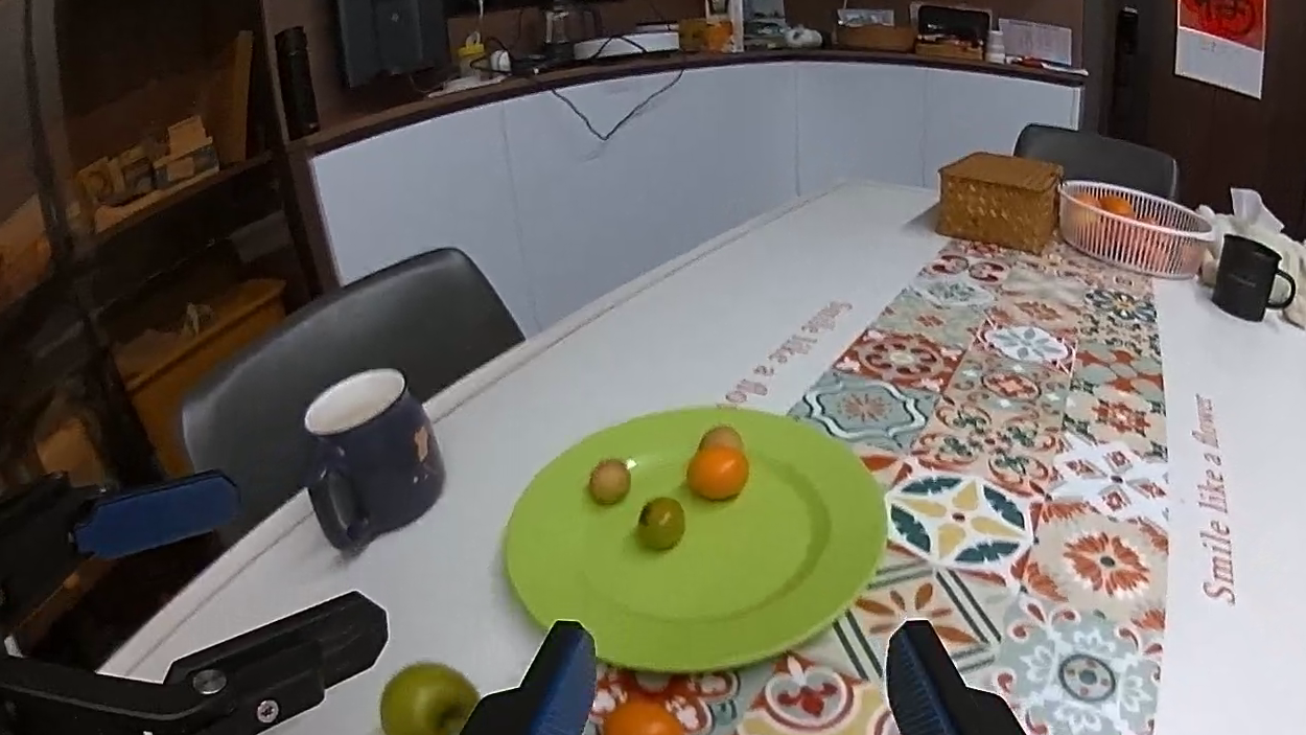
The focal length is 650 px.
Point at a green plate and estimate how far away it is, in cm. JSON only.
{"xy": [785, 578], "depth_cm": 34.3}
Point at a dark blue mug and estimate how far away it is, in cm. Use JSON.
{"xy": [372, 458], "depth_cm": 36.2}
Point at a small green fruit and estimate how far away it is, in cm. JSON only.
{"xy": [661, 523], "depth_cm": 35.5}
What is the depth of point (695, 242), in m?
1.62
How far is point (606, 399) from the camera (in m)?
0.52
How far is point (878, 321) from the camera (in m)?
0.62
